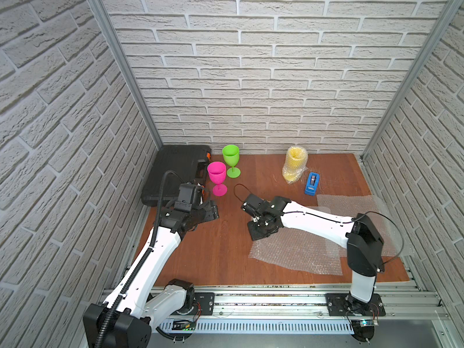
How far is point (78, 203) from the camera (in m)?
0.653
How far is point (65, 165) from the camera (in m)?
0.603
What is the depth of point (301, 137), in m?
1.181
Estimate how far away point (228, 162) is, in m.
1.038
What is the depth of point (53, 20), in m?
0.562
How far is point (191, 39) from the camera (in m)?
0.802
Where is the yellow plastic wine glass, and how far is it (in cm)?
(295, 163), 100.1 cm
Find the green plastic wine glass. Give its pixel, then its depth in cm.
(231, 153), 104.0 cm
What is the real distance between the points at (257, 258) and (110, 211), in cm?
58.6
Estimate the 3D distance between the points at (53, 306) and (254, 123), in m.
0.998
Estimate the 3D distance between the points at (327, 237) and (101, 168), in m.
0.784
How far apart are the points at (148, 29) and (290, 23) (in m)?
0.522
